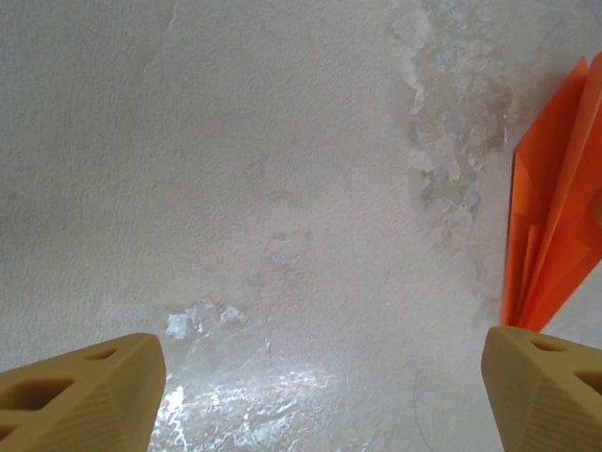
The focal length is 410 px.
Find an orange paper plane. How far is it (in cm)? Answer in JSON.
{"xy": [578, 146], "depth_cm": 22.5}
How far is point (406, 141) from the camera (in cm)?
19.4
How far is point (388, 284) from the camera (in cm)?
19.4
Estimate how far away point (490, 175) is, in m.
0.227
